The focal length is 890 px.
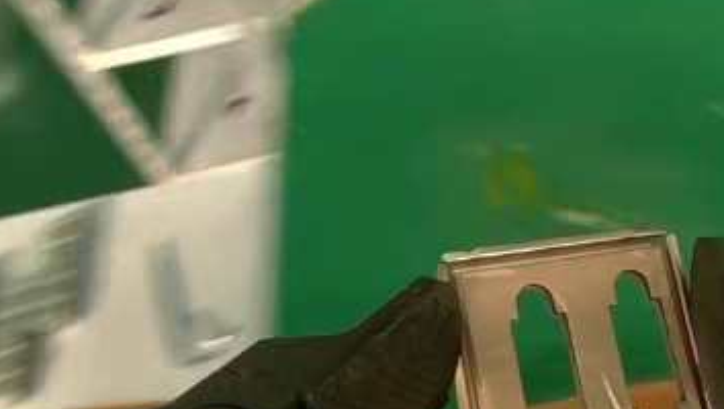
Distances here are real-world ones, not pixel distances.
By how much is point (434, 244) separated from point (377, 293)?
0.149ft

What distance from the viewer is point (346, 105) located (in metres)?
0.628

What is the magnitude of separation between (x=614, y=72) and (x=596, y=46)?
29 mm

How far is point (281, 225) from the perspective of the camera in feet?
1.883

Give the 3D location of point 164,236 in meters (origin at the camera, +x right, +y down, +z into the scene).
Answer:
(-0.141, 0.024, 0.693)

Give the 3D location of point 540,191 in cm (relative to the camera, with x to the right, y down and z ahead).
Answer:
(11.0, -0.8, 53.8)

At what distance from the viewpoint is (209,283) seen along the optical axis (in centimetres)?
65.3

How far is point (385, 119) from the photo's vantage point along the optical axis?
24.05 inches

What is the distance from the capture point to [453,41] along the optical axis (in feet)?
2.108

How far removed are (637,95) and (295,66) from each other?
0.248 metres

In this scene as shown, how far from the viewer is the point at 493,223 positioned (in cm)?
53.2

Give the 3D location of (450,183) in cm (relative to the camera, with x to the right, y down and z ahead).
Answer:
(5.7, -1.3, 56.0)

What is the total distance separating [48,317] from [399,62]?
0.304 metres

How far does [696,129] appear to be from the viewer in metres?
0.535

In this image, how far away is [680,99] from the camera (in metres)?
0.554

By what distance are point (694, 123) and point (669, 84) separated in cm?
3.9

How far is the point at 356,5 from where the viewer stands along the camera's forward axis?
69.4 cm
